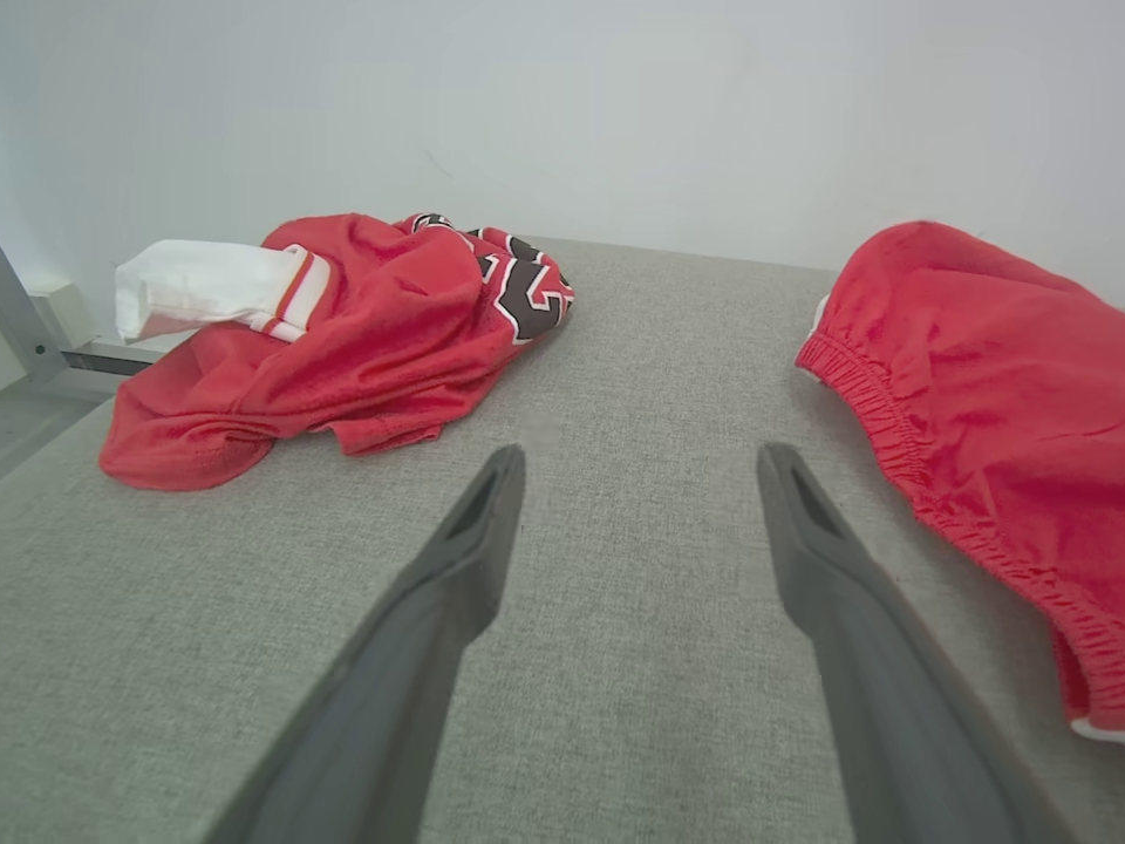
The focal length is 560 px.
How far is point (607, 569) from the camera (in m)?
0.202
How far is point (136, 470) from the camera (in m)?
0.223
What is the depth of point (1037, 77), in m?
0.490
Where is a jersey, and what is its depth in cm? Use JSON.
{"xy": [376, 317], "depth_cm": 23.0}
